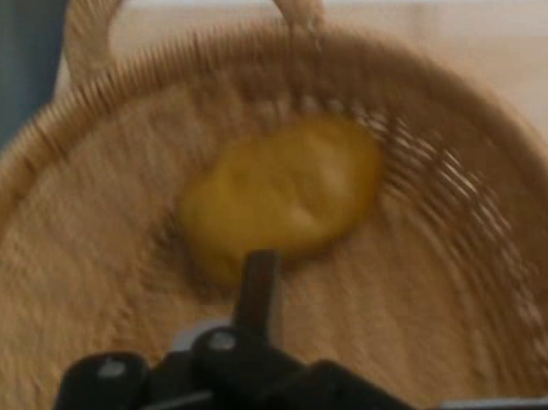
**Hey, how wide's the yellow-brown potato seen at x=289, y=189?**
54 mm

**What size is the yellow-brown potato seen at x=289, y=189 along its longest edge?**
90 mm

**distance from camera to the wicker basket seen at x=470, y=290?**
361 mm

